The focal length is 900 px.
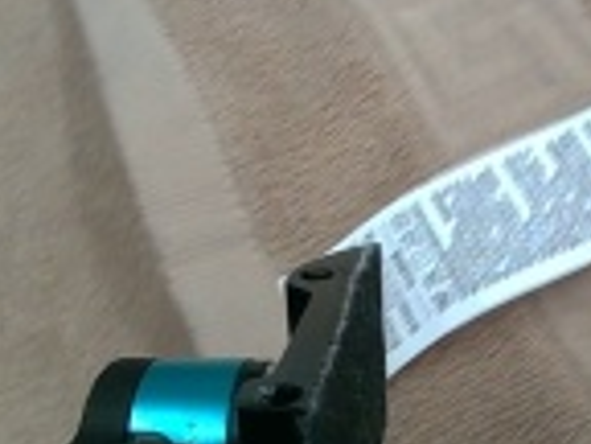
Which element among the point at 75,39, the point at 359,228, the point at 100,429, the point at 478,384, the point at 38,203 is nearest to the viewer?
the point at 100,429

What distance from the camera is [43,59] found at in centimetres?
23.7

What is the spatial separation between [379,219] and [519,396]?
0.046m

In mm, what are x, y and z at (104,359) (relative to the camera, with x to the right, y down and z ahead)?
(-35, 27, 178)

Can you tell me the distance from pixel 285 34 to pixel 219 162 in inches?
1.50

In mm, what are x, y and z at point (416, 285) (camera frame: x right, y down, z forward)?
(22, 12, 162)

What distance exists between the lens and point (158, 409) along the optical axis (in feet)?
0.263

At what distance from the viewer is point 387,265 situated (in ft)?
0.548

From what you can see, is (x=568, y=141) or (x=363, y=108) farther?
(x=363, y=108)

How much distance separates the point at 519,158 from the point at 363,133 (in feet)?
0.116

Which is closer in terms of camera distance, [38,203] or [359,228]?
[359,228]

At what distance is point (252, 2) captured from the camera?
0.226m

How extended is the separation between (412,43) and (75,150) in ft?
0.260

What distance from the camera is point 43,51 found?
239 mm

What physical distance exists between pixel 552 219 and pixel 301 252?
0.049m

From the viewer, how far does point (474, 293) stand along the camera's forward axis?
15.7 centimetres

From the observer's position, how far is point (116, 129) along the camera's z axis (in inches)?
8.45

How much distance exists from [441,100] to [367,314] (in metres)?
0.098

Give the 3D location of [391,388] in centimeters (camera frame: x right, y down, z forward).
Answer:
(1.7, 2.9, 15.6)

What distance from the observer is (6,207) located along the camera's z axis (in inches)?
8.30

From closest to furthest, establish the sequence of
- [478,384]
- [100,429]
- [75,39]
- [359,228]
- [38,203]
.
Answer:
[100,429] → [478,384] → [359,228] → [38,203] → [75,39]

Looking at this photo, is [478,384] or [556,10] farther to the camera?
[556,10]

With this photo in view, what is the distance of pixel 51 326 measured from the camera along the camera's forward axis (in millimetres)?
187
